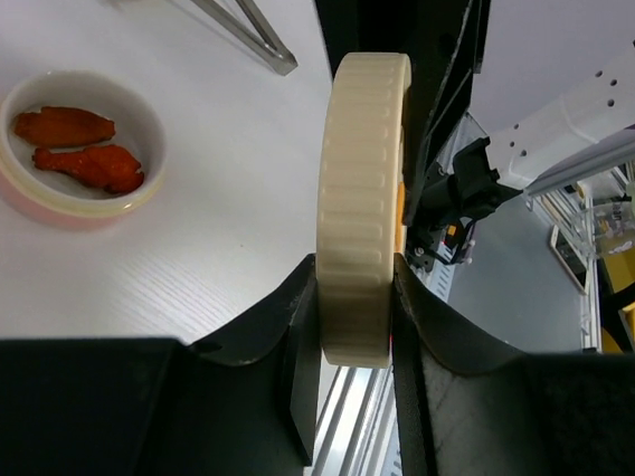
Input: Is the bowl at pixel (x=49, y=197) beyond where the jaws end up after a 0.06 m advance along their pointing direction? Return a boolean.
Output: true
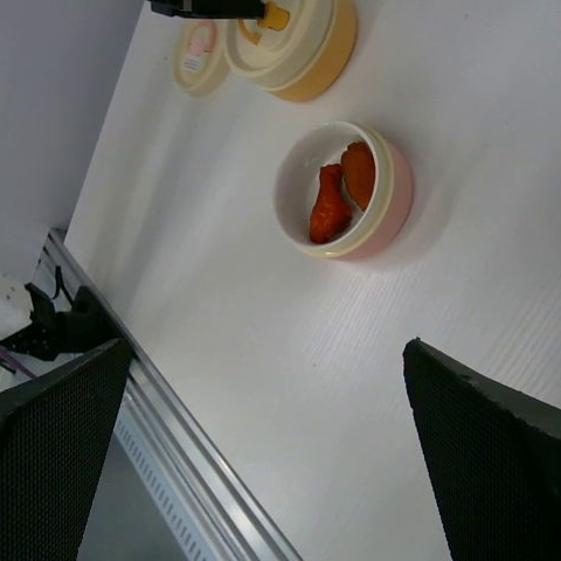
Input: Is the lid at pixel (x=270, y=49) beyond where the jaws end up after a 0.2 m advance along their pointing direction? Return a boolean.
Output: true
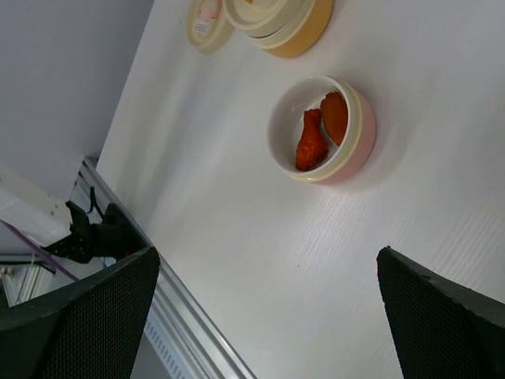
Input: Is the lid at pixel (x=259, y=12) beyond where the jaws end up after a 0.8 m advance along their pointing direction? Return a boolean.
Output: false
